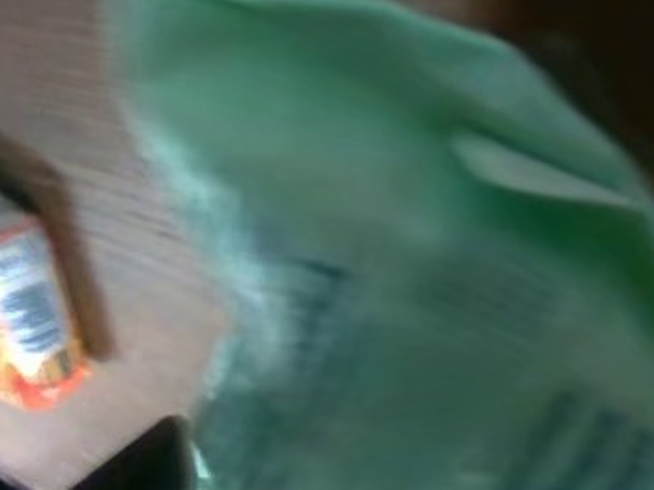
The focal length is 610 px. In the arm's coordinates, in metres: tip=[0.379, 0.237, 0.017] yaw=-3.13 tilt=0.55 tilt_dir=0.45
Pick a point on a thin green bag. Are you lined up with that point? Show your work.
Thin green bag: pixel (512, 391)
Spot straight below the gripper: (374, 451)
Error right in the picture ~ 0.017 m
Error up in the picture ~ 0.019 m
Picture right, in the arm's axes = (cos(yaw), sin(yaw)) = (cos(-3.13), sin(-3.13)) = (-1.000, -0.012)
Picture up, in the arm's axes = (-sin(yaw), cos(yaw)) = (0.012, -1.000)
Move = error right * picture right + error up * picture up = 0.017 * (-1.000, -0.012) + 0.019 * (0.012, -1.000) = (-0.017, -0.019) m
Goal = tip + move = (0.379, 0.237) + (-0.017, -0.019) = (0.362, 0.218) m
Distance to move = sqrt((-0.017)**2 + (-0.019)**2) = 0.025 m
Lined up (within 0.02 m)? 0.025 >= 0.02, so no
